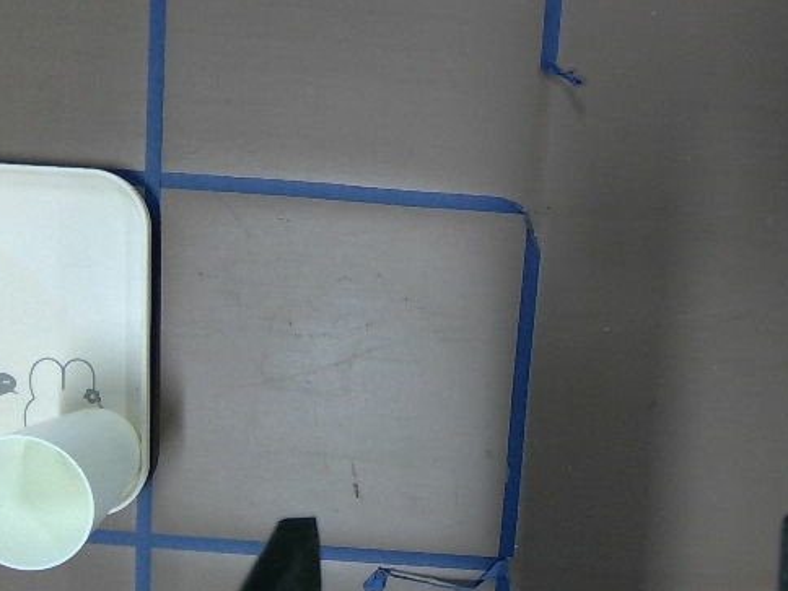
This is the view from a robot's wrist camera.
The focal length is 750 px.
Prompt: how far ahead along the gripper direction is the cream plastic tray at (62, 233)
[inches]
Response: 12.6 in

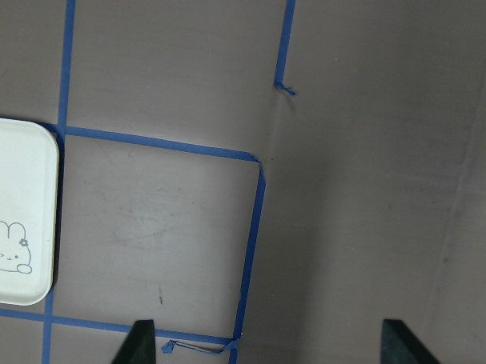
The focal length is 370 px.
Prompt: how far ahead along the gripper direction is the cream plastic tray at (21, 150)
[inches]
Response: 11.1 in

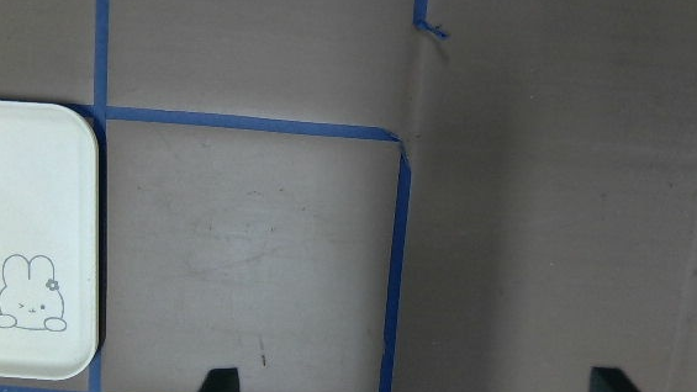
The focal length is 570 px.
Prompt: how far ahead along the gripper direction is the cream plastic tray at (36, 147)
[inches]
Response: 11.4 in

